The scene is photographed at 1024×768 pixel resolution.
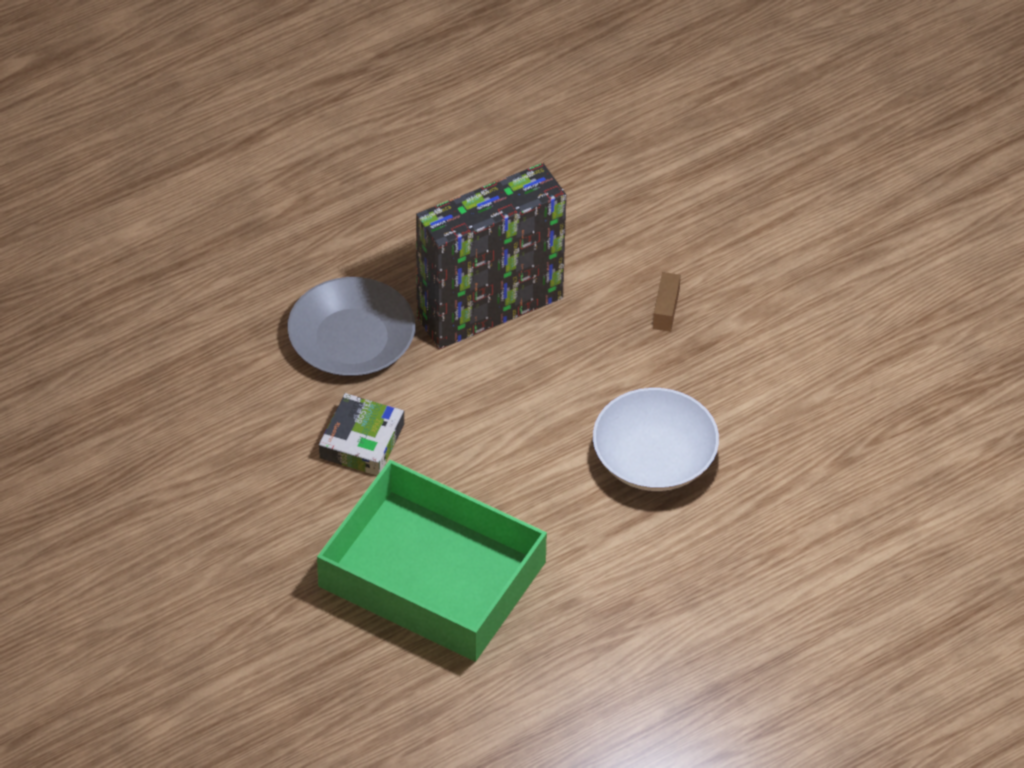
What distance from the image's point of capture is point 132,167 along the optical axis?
204.89 inches

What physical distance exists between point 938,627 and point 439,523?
603mm

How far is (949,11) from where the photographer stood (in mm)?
5392

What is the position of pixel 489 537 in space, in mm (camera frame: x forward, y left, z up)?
(4839, 27, -182)

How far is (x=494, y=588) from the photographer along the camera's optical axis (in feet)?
15.727

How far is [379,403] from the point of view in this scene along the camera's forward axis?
16.184ft

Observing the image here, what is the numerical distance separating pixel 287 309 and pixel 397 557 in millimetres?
408

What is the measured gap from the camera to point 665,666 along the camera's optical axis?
15.520 feet

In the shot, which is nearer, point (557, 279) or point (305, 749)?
point (305, 749)

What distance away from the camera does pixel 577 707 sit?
4693mm

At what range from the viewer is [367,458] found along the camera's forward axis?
4.880m

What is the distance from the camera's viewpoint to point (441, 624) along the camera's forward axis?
4712 millimetres

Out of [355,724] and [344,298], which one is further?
[344,298]

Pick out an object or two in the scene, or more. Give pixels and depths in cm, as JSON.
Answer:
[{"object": "bin", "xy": [432, 560], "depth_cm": 481.8}, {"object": "block", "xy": [666, 301], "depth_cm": 503.4}]

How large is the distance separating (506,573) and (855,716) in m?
0.448

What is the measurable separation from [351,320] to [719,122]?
57.7 cm

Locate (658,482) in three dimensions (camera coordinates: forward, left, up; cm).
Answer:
(489.2, -17.6, -11.8)
